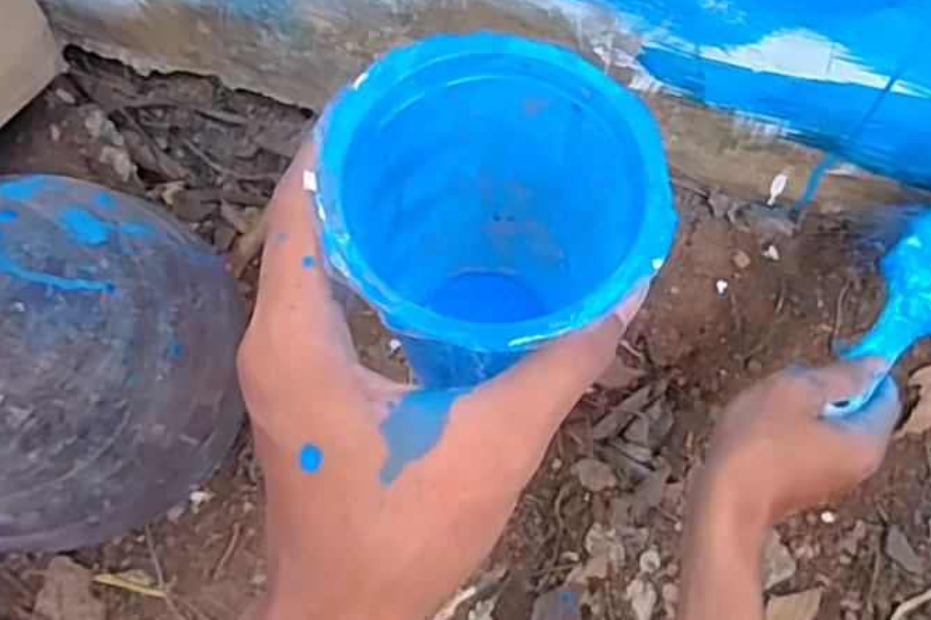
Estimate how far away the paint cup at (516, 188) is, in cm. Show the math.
Endpoints: (314, 204), (675, 206)
Actual size ~ 11.5 cm
Size in the image = sqrt((675 - 314)**2 + (206 - 204)**2) = 361 px
Focal length ~ 840 px
Depth = focal length * actual size / size in the image = 840 * 11.5 / 361 = 26.8 cm
